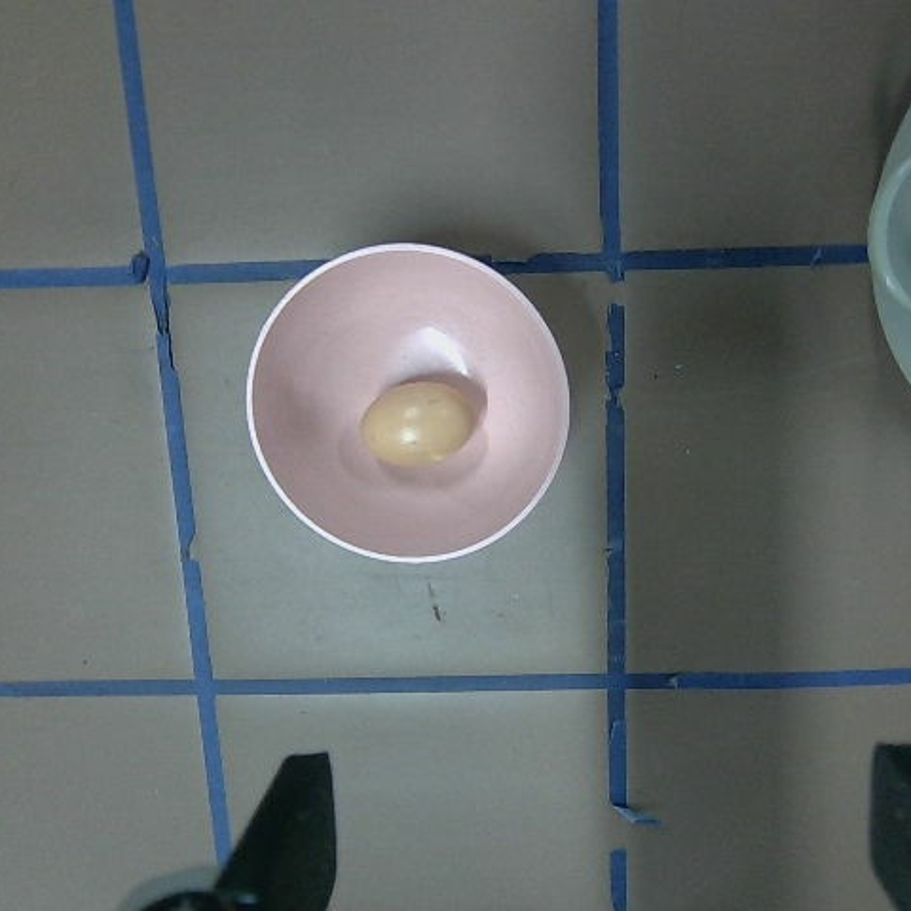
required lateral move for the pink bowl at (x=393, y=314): Left.
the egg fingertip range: 29 cm.
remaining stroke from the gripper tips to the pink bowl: 30 cm.
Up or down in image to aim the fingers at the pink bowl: Up.
